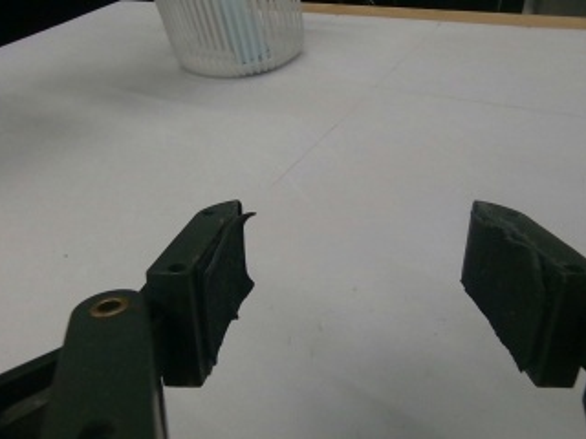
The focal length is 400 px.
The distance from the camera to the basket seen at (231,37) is 31.7 cm.
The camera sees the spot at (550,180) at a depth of 19.7 cm.
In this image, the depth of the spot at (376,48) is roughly 35.3 cm.
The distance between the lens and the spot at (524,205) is 18.7 cm.
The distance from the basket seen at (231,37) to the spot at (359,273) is 23.3 cm.
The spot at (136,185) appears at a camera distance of 25.3 cm.
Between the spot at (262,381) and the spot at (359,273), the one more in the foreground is the spot at (262,381).
